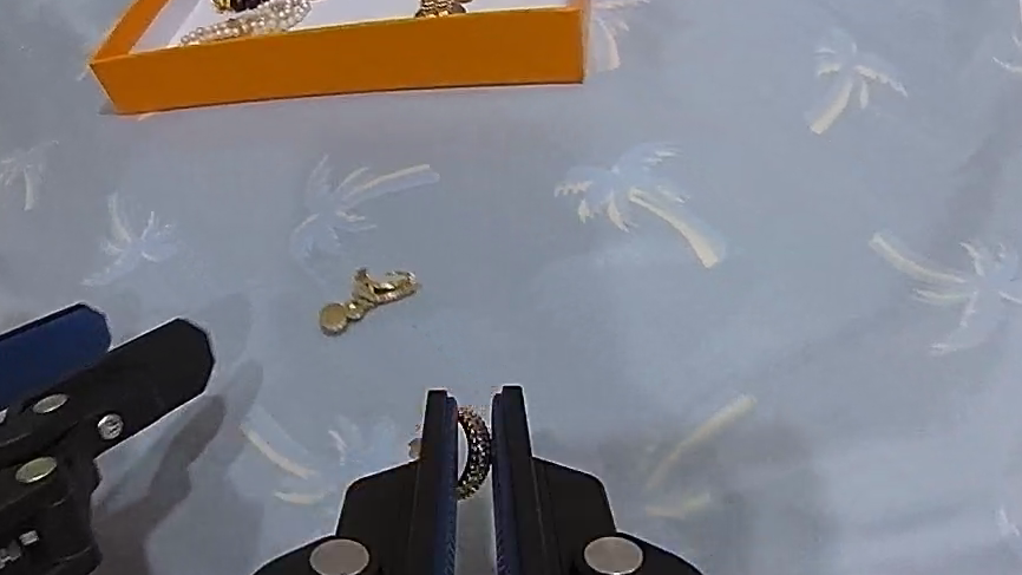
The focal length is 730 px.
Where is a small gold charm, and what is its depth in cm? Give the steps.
Pixel: (369, 299)
Opposite edges: (319, 319), (404, 271)
Size in pixels = sqrt((404 - 319)**2 + (319 - 271)**2) = 98 px
Physical size ~ 2.8 cm
Depth = focal length * physical size / size in pixels = 730 * 2.8 / 98 = 20.9 cm
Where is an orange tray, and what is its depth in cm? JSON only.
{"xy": [344, 65], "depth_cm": 26.0}
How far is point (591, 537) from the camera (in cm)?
8.4
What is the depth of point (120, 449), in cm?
18.4
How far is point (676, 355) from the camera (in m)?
0.17
